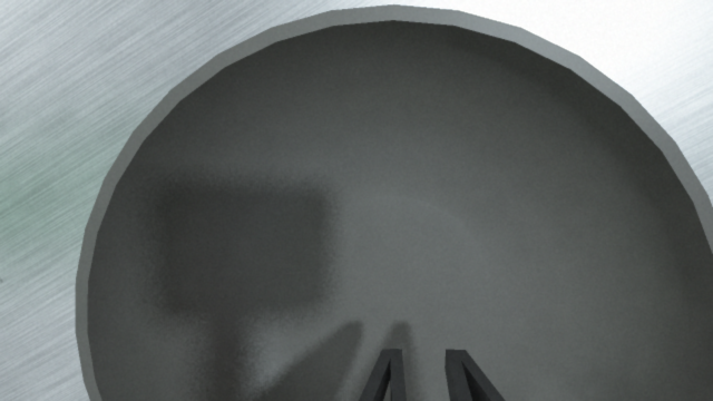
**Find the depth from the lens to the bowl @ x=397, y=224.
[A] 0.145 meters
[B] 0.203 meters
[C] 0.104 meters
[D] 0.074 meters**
A

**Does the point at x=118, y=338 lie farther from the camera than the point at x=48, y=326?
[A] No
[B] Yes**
A

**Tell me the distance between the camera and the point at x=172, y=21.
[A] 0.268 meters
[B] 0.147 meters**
B

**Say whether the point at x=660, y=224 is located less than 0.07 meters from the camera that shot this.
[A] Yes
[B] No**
B

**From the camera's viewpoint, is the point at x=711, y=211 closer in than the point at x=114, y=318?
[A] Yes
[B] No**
A

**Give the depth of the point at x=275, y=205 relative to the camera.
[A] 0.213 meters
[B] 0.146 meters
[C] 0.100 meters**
B

